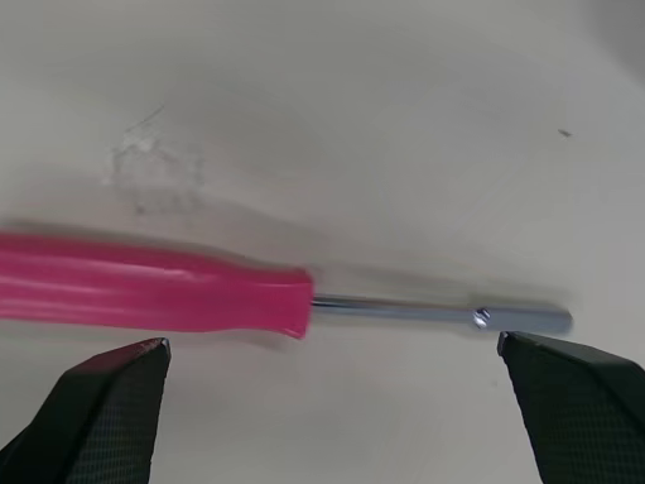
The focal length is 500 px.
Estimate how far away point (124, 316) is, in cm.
13.9
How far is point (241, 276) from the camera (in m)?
0.144
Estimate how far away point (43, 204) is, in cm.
13.3
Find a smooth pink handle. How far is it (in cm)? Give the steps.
Location: (23, 277)
Opposite edges: (126, 327), (133, 246)
Apparent span = √((133 - 126)² + (327 - 246)²) = 81 px
Real span ≈ 2.3 cm
Distance = focal length × real span / apparent span = 500 × 2.3 / 81 = 14.2 cm
